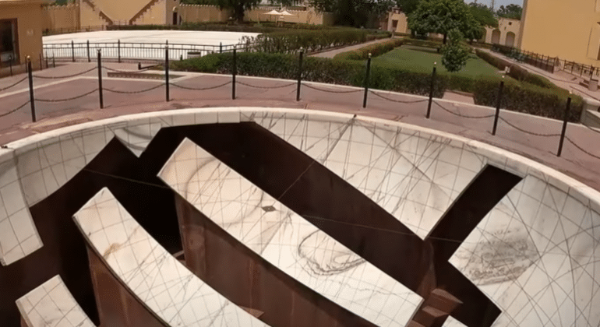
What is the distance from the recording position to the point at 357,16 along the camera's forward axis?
51.0 metres

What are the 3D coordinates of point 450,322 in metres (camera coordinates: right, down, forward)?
(2.50, 2.66, 9.85)

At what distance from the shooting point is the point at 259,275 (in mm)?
10870

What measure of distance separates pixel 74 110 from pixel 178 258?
346 centimetres

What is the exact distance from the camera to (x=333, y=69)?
642 inches

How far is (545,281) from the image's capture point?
8.67 metres

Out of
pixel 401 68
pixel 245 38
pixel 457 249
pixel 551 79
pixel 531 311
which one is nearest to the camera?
pixel 531 311

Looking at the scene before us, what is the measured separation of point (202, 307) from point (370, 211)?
353 centimetres

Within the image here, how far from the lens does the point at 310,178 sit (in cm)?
1159

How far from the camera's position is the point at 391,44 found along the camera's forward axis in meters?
34.8

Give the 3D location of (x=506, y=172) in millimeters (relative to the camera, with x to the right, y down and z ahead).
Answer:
(3404, 148, 9759)

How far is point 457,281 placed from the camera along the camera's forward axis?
10.9 meters

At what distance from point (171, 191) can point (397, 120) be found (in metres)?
4.68

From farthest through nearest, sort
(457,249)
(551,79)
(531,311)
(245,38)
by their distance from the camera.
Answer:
(245,38)
(551,79)
(457,249)
(531,311)

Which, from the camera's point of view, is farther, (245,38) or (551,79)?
(245,38)

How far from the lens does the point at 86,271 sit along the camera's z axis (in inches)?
408

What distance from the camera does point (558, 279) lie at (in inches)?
334

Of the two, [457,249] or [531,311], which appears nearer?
[531,311]

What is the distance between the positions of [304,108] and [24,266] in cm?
567

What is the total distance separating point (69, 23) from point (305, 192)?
103ft

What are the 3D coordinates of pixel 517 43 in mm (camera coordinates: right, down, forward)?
(11959, -6585, 32866)

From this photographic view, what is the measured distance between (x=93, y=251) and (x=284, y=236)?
3319 mm
